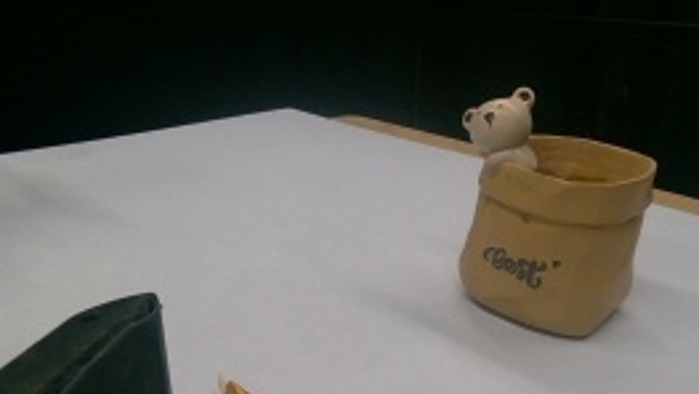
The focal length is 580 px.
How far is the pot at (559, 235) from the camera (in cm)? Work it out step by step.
True size ≈ 7.4 cm
Opposite edges: (479, 196), (639, 236)
Apparent size = sqrt((639 - 479)^2 + (236 - 196)^2) = 165 px
Distance = focal length * true size / apparent size = 580 * 7.4 / 165 = 26.0 cm
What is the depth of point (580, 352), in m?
0.26
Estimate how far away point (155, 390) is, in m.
0.08
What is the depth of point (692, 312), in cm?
29.5
